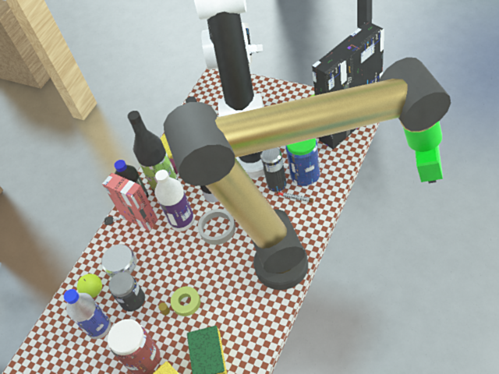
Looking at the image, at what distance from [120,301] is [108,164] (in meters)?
1.430

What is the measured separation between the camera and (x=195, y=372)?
1.283 m

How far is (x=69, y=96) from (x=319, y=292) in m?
1.500

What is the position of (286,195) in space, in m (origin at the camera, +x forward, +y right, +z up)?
(1.554, 0.097, -0.024)

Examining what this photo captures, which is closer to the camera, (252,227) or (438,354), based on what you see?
(252,227)

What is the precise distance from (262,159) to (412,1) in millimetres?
1985

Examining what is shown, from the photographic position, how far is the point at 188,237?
60.52 inches

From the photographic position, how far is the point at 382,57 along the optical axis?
5.072 ft

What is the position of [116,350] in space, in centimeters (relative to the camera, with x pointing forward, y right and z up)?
(123.4, -27.7, -34.1)

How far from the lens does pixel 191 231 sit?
1.546 meters

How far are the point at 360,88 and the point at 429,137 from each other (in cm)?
20.9

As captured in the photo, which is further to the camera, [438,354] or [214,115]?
[438,354]

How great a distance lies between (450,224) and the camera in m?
2.266

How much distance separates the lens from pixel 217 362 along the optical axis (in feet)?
4.227

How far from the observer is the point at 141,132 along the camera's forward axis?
1433 millimetres

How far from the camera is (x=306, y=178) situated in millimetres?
1542
